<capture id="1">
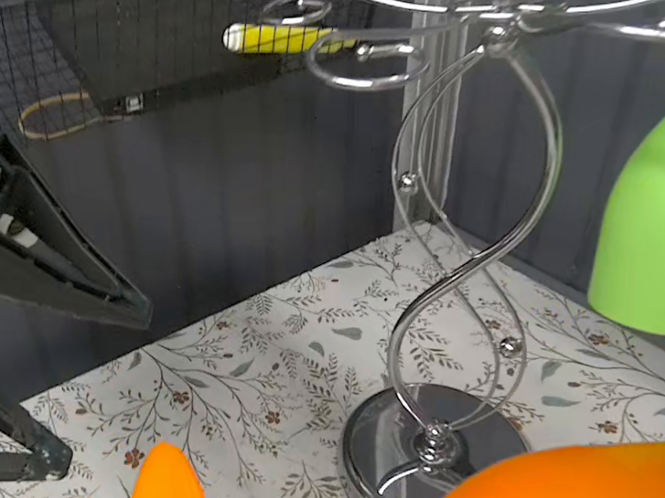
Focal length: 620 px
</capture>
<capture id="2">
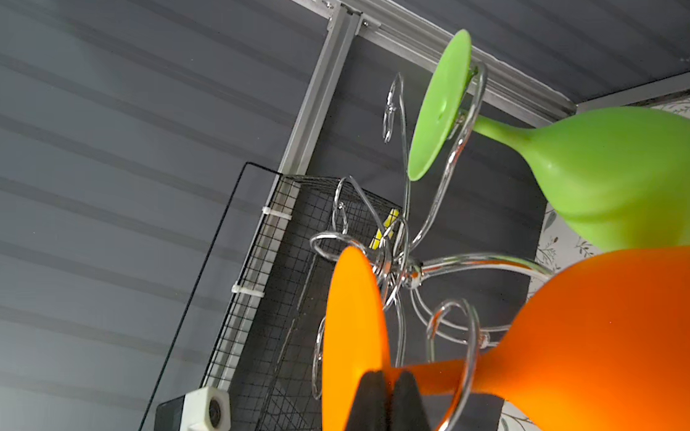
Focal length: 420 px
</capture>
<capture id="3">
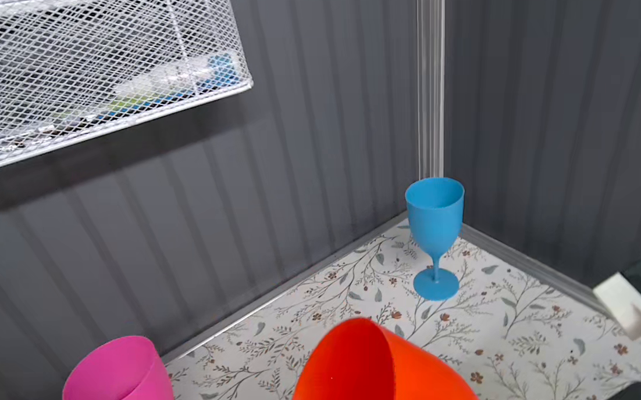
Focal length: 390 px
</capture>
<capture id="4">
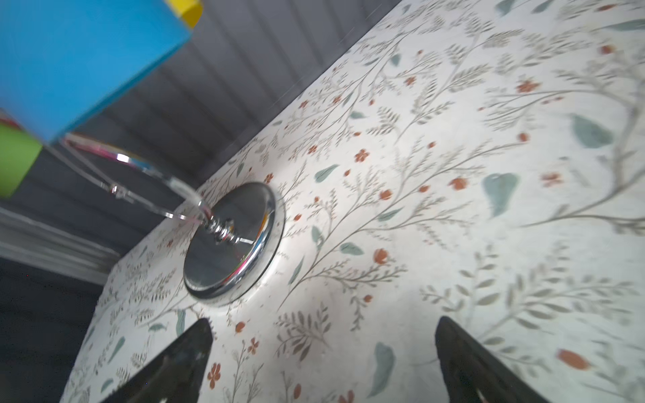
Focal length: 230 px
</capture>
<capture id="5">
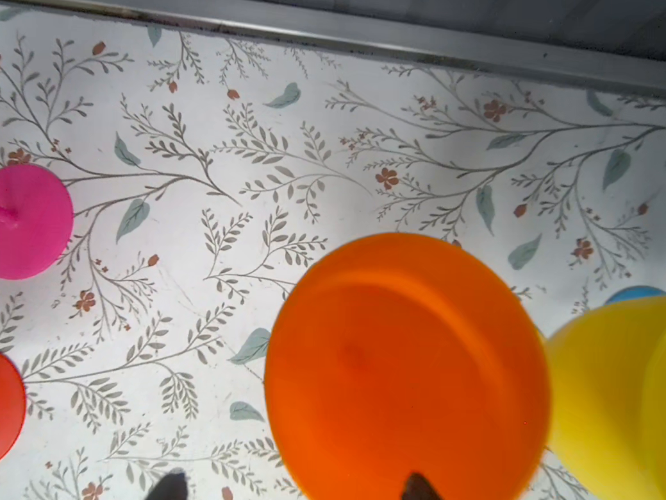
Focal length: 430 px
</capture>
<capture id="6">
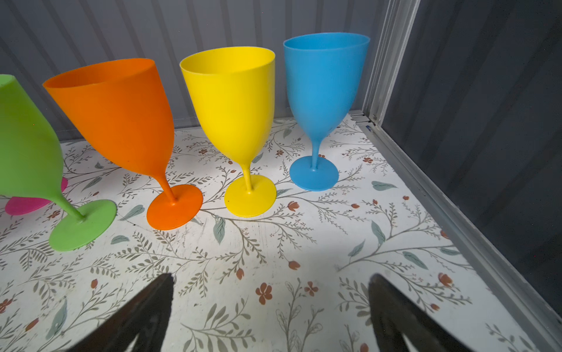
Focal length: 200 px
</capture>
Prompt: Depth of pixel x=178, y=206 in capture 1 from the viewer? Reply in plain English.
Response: The depth at pixel x=178, y=206 in capture 1 is 63 cm.

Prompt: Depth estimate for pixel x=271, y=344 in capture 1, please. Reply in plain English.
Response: The distance from the camera to pixel x=271, y=344 in capture 1 is 62 cm.

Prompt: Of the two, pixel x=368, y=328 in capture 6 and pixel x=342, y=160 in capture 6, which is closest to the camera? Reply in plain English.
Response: Between pixel x=368, y=328 in capture 6 and pixel x=342, y=160 in capture 6, the one more in the foreground is pixel x=368, y=328 in capture 6.

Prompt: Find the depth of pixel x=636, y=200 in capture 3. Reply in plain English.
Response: Pixel x=636, y=200 in capture 3 sits 51 cm from the camera.

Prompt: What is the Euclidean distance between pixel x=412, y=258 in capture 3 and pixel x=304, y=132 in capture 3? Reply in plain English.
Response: Measured point to point, pixel x=412, y=258 in capture 3 and pixel x=304, y=132 in capture 3 are 28 cm apart.

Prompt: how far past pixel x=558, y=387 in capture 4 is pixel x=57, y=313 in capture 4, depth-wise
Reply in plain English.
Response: Behind pixel x=558, y=387 in capture 4, at a greater camera distance, sits pixel x=57, y=313 in capture 4, by 30 cm.

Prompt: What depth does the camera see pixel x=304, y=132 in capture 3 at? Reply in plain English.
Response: Pixel x=304, y=132 in capture 3 sits 65 cm from the camera.

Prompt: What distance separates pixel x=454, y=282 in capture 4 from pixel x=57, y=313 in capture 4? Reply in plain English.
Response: The straight-line distance between pixel x=454, y=282 in capture 4 and pixel x=57, y=313 in capture 4 is 62 cm.

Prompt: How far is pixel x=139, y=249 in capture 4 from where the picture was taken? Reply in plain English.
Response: Pixel x=139, y=249 in capture 4 appears at a camera distance of 44 cm.

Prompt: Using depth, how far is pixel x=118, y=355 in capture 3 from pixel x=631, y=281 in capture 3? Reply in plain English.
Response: Going straight from pixel x=118, y=355 in capture 3 to pixel x=631, y=281 in capture 3 covers 47 cm.

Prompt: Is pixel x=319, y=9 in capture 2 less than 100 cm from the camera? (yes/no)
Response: Yes

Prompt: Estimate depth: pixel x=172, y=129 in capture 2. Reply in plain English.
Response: The distance between the lens and pixel x=172, y=129 in capture 2 is 51 cm.

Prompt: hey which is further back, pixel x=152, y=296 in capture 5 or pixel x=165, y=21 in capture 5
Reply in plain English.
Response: Between pixel x=152, y=296 in capture 5 and pixel x=165, y=21 in capture 5, the object deeper in the scene is pixel x=165, y=21 in capture 5.

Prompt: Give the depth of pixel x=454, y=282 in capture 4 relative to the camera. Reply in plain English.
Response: Relative to the camera, pixel x=454, y=282 in capture 4 sits at a depth of 14 cm.

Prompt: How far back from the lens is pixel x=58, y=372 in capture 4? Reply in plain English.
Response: The camera sees pixel x=58, y=372 in capture 4 at a depth of 35 cm.

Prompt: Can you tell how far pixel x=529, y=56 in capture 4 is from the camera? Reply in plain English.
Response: The z-distance from the camera to pixel x=529, y=56 in capture 4 is 20 cm.

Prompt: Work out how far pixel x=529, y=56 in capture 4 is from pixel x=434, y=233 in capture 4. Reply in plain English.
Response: The Euclidean distance from pixel x=529, y=56 in capture 4 to pixel x=434, y=233 in capture 4 measures 17 cm.

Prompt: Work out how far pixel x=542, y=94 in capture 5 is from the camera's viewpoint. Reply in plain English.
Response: The depth of pixel x=542, y=94 in capture 5 is 33 cm.

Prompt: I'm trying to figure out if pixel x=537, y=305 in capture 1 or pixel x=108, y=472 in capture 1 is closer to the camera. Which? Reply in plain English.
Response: Between pixel x=108, y=472 in capture 1 and pixel x=537, y=305 in capture 1, the nearer to the camera turns out to be pixel x=108, y=472 in capture 1.

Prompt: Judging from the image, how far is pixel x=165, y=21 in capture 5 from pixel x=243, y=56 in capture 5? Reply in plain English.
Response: Going straight from pixel x=165, y=21 in capture 5 to pixel x=243, y=56 in capture 5 covers 8 cm.

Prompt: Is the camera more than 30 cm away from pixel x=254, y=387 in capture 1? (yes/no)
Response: Yes

